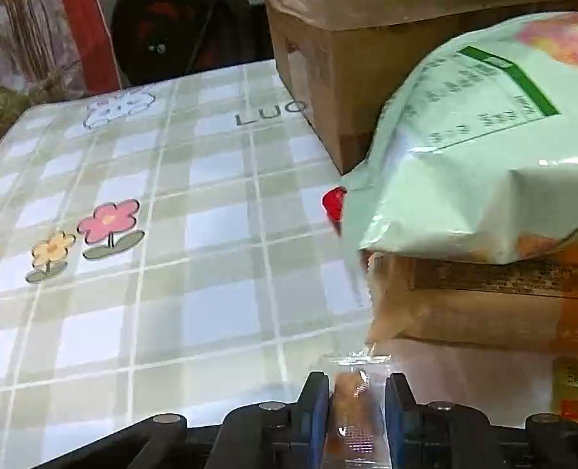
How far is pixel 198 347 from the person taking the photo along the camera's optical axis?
0.202 meters

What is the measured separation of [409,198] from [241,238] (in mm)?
156

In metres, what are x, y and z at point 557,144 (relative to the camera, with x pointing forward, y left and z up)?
(0.101, -0.063, 0.023)

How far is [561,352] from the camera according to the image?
0.531 feet

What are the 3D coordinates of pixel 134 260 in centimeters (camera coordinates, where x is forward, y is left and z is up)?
(25.3, 8.5, -1.3)

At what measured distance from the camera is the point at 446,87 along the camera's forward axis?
12.7 centimetres

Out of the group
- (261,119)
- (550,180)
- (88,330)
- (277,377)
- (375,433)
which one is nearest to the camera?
(550,180)

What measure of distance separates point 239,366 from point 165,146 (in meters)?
0.208

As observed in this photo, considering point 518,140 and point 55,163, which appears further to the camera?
point 55,163

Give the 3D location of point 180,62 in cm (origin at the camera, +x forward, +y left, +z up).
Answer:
(126.1, 31.3, 48.2)

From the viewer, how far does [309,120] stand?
0.328 meters

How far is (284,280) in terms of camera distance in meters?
0.224

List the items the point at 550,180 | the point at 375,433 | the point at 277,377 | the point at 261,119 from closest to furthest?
1. the point at 550,180
2. the point at 375,433
3. the point at 277,377
4. the point at 261,119

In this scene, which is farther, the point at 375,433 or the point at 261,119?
the point at 261,119

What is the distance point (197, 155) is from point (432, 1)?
0.626 feet

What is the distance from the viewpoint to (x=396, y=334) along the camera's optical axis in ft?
0.579

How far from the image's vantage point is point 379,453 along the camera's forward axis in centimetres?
12.7

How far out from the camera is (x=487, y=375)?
0.541 ft

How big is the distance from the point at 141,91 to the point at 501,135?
419mm

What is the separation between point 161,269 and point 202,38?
1109 millimetres

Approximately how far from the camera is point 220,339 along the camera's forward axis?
0.204 metres

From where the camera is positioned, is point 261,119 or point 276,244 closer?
point 276,244

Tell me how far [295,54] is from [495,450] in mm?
279
